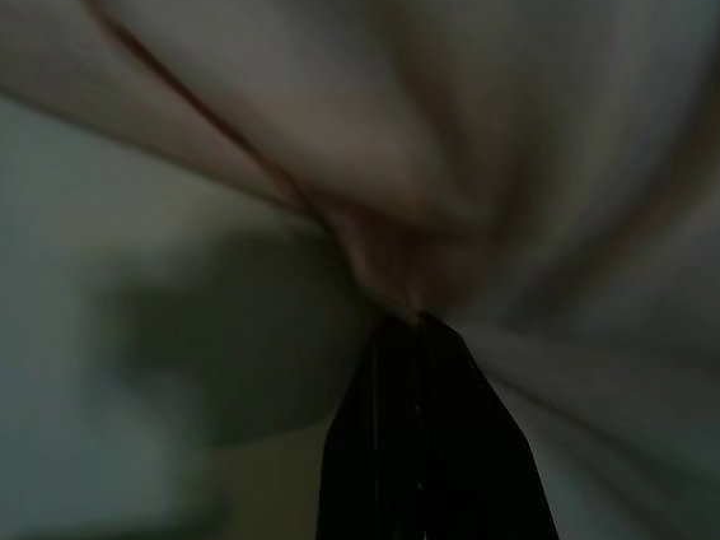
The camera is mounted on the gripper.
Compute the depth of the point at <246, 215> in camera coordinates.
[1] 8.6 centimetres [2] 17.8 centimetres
1

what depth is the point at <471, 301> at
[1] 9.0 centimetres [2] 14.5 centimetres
1

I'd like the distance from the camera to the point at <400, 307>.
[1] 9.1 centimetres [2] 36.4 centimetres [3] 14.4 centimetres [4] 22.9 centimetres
1

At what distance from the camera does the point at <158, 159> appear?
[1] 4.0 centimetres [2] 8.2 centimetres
2

